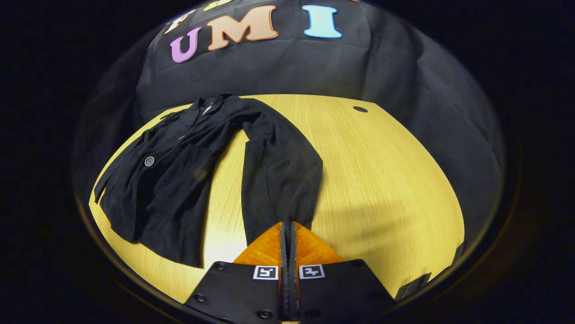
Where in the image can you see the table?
(x=386, y=180)
